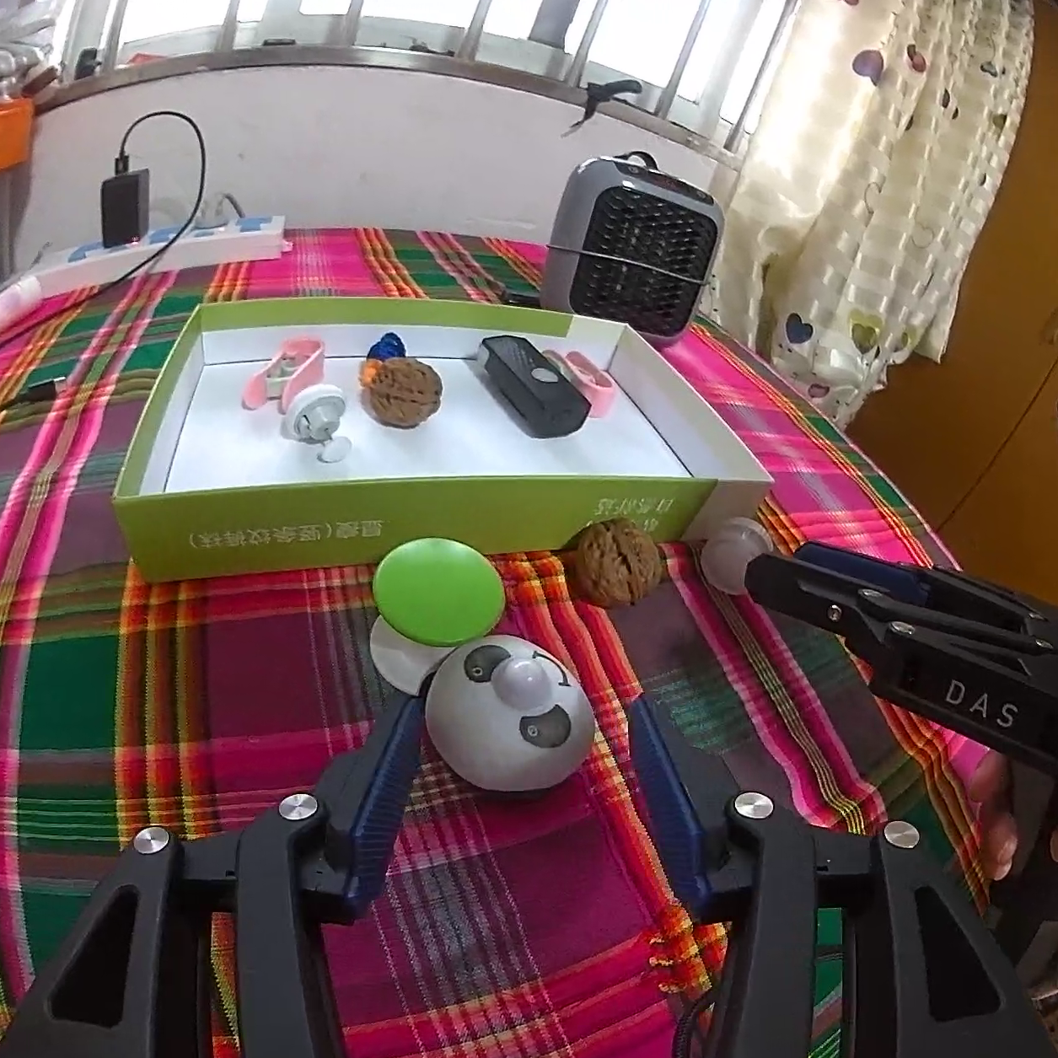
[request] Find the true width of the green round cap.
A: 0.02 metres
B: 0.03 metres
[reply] B
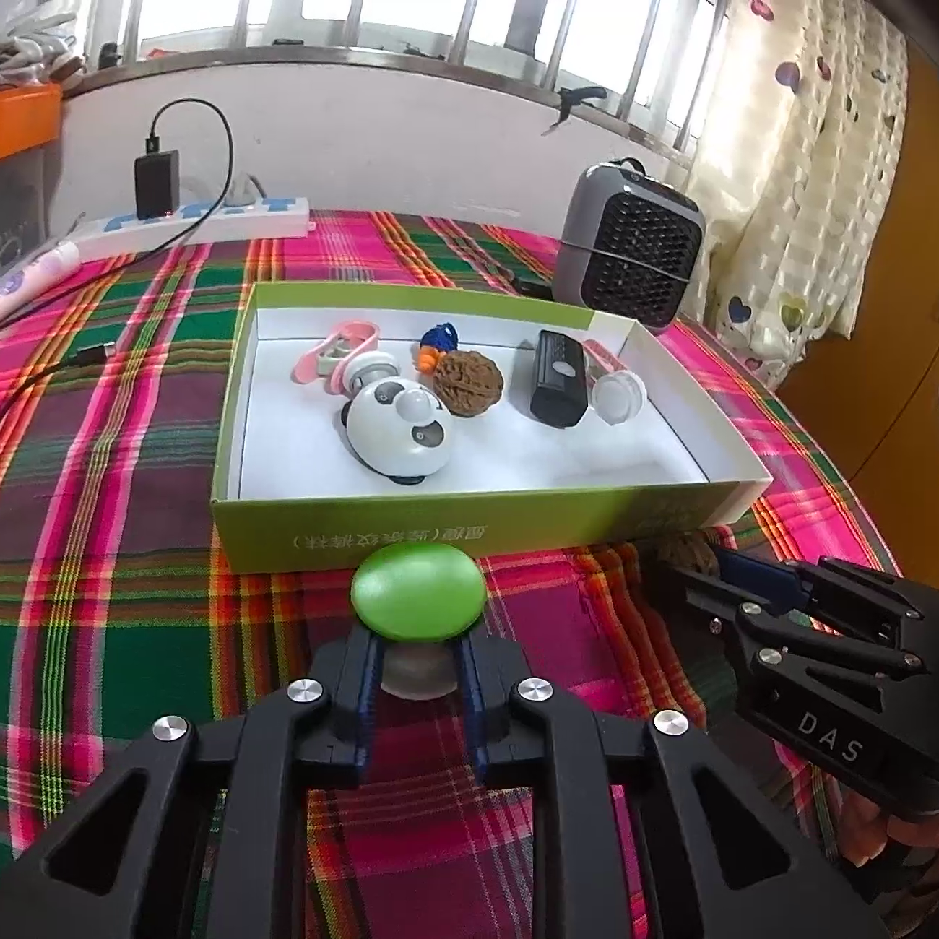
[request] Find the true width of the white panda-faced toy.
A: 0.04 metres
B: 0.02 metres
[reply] A
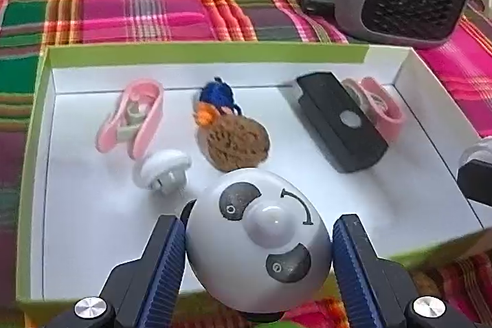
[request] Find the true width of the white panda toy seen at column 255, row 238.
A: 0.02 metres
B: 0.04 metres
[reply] B
